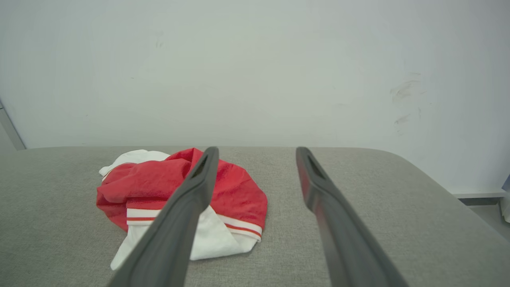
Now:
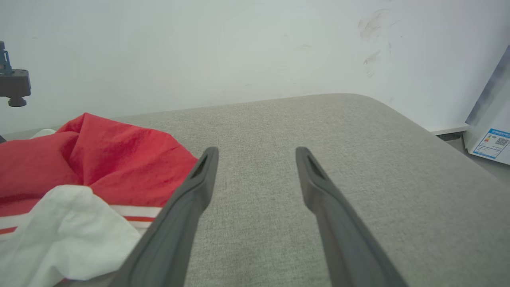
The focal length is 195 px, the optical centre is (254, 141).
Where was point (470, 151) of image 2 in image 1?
[507, 219]
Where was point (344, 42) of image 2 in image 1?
[376, 105]
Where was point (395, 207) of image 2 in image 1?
[411, 250]
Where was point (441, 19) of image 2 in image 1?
[468, 92]
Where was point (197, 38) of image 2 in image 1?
[254, 92]
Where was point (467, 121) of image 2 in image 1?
[503, 187]
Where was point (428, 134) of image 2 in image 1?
[448, 196]
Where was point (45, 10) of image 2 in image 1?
[147, 61]
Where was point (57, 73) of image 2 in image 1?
[143, 105]
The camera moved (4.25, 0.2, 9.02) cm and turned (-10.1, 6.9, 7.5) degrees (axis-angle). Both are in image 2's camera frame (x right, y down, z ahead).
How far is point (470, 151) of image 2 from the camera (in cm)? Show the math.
In image 1: (507, 219)
Lens distortion: too large to triangulate
Estimated depth ≈ 70.6 cm
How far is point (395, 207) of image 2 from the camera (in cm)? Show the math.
In image 1: (411, 250)
Lens distortion: too large to triangulate
Estimated depth ≈ 18.3 cm
